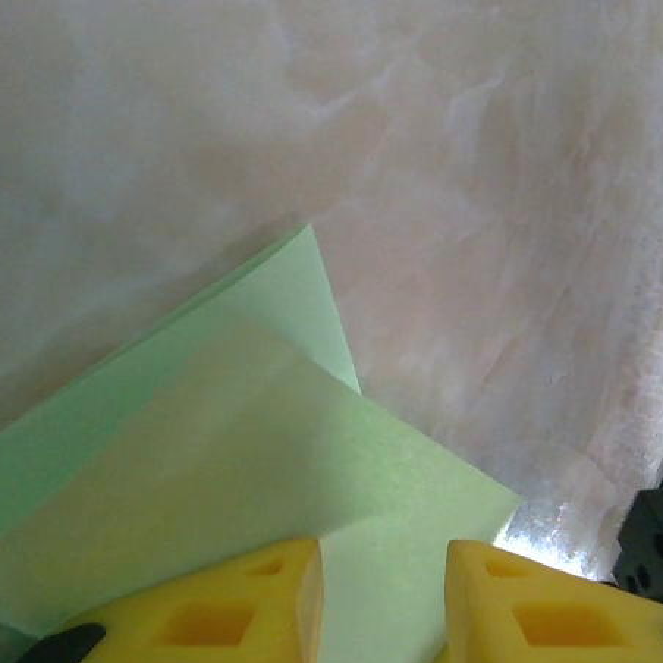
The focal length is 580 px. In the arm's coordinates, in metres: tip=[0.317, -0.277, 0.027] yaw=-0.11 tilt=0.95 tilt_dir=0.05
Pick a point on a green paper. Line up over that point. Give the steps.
Green paper: pixel (3, 480)
Going straight down, the gripper lands at: (340, 547)
Gap right in the image ≈ -0.045 m
Gap up in the image ≈ 0.033 m
Image right, in the arm's axes = (cos(yaw), sin(yaw)) = (cos(-0.11), sin(-0.11)) = (0.994, -0.110)
Image up, in the arm's axes = (-sin(yaw), cos(yaw)) = (0.110, 0.994)
Move = gap right × image right + gap up × image up = -0.045 × (0.994, -0.110) + 0.033 × (0.110, 0.994) = (-0.041, 0.038) m
New position = tip + move = (0.317, -0.277) + (-0.041, 0.038) = (0.276, -0.239) m
Distance to move = √((-0.041)² + 0.038²) = 0.056 m
Already lined up (within 0.02 m)? 0.056 ≥ 0.02, so no
